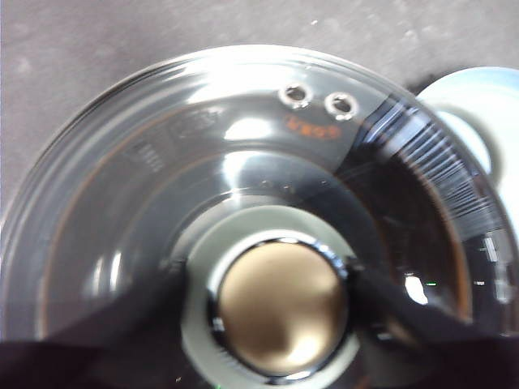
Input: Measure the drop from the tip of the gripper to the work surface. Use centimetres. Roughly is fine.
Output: 17 cm.
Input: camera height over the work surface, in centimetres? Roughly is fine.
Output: 30 cm.
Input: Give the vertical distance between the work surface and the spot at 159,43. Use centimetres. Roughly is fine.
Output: 0 cm.
